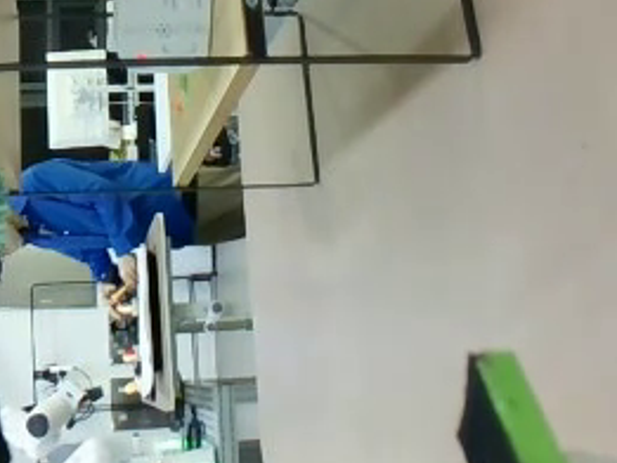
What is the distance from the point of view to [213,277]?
4933mm

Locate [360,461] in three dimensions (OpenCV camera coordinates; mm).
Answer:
(56, 233, 844)

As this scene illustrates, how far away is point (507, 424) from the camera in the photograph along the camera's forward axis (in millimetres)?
131

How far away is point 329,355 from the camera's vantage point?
0.930 m

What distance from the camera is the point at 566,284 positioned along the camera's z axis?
1.552 ft

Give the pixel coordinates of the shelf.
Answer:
(221,69)

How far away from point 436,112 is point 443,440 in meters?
0.250

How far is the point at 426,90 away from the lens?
64.3cm

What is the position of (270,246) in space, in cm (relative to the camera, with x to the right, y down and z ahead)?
(-5.1, 2.1, 116.6)

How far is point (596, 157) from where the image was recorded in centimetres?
43.8

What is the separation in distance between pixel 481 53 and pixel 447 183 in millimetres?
106

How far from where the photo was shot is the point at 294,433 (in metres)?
1.098

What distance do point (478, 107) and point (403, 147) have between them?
0.142 m

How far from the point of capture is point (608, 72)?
419 millimetres

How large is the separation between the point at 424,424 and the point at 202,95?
1.061 ft

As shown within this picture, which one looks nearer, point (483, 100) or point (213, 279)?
point (483, 100)

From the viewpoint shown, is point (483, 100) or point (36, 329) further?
point (36, 329)

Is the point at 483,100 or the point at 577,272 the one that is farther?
the point at 483,100
